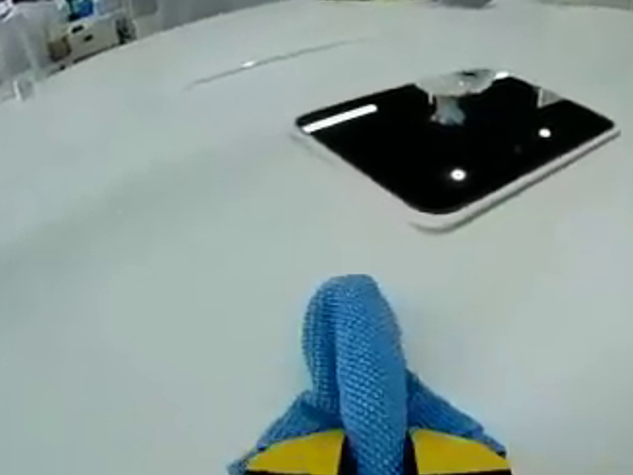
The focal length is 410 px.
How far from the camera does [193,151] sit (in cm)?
30.5

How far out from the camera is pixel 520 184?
0.709 ft

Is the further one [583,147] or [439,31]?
[439,31]

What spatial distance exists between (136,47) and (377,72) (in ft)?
2.231

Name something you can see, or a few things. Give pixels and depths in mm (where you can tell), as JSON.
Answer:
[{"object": "dark mirror", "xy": [458, 139]}, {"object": "blue cleaning cloth", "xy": [361, 379], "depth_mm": 110}]

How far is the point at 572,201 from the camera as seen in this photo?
0.206 metres

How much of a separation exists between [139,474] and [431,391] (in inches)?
4.49

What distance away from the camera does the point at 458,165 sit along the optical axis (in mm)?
237

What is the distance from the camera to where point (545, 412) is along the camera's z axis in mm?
120

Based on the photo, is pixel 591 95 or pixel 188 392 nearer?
pixel 188 392

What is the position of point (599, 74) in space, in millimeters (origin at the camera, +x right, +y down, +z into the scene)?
(344, -210, 388)

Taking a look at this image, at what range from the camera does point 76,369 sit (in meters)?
0.162

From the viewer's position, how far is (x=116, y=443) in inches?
5.23

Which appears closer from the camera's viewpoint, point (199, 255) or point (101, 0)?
point (199, 255)

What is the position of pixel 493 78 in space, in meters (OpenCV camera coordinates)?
(0.170, -0.160, 0.355)

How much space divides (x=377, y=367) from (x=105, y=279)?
167 mm

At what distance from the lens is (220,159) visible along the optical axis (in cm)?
28.8
